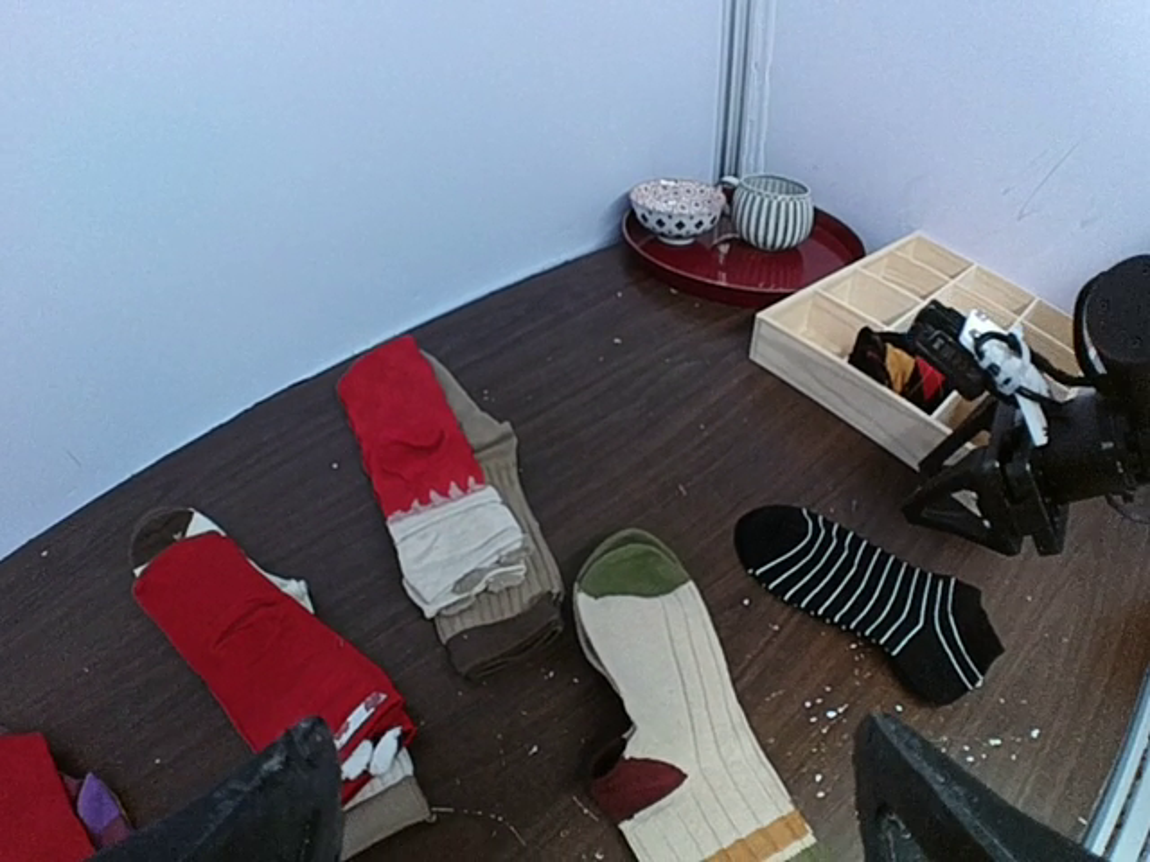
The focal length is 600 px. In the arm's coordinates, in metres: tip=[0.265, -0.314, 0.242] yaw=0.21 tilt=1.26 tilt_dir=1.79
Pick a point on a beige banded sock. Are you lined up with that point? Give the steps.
Beige banded sock: at (513, 633)
Spot straight below the gripper: below the picture
Error right in the picture ≈ -0.055 m
Error up in the picture ≈ 0.143 m
Picture right, in the arm's axes = (cos(yaw), sin(yaw)) = (cos(0.21), sin(0.21)) = (0.978, 0.208)
Picture up, in the arm's axes = (-sin(yaw), cos(yaw)) = (-0.208, 0.978)
Move = error right * picture right + error up * picture up = -0.055 * (0.978, 0.208) + 0.143 * (-0.208, 0.978) = (-0.084, 0.128) m
New position = tip + move = (0.265, -0.314) + (-0.084, 0.128) = (0.181, -0.186) m
Length of the move = sqrt((-0.084)^2 + 0.128^2) = 0.153 m
Lined up (within 0.02 m)? 0.153 >= 0.02, so no
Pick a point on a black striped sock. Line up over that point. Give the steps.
Black striped sock: at (809, 561)
Spot straight below the gripper: below the picture
Error right in the picture ≈ 0.135 m
Error up in the picture ≈ 0.195 m
Picture right, in the arm's axes = (cos(yaw), sin(yaw)) = (cos(0.21), sin(0.21)) = (0.978, 0.208)
Picture up, in the arm's axes = (-sin(yaw), cos(yaw)) = (-0.208, 0.978)
Move = error right * picture right + error up * picture up = 0.135 * (0.978, 0.208) + 0.195 * (-0.208, 0.978) = (0.091, 0.219) m
New position = tip + move = (0.265, -0.314) + (0.091, 0.219) = (0.356, -0.095) m
Length of the move = sqrt(0.091^2 + 0.219^2) = 0.237 m
Lined up before moving (within 0.02 m)? 0.237 >= 0.02, so no
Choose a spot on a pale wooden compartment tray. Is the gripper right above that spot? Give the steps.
Pale wooden compartment tray: at (849, 394)
Spot straight below the gripper: below the picture
Error right in the picture ≈ 0.202 m
Error up in the picture ≈ 0.341 m
Picture right, in the arm's axes = (cos(yaw), sin(yaw)) = (cos(0.21), sin(0.21)) = (0.978, 0.208)
Picture up, in the arm's axes = (-sin(yaw), cos(yaw)) = (-0.208, 0.978)
Move = error right * picture right + error up * picture up = 0.202 * (0.978, 0.208) + 0.341 * (-0.208, 0.978) = (0.127, 0.376) m
New position = tip + move = (0.265, -0.314) + (0.127, 0.376) = (0.392, 0.062) m
Length of the move = sqrt(0.127^2 + 0.376^2) = 0.397 m
Lined up (within 0.02 m)? 0.397 >= 0.02, so no
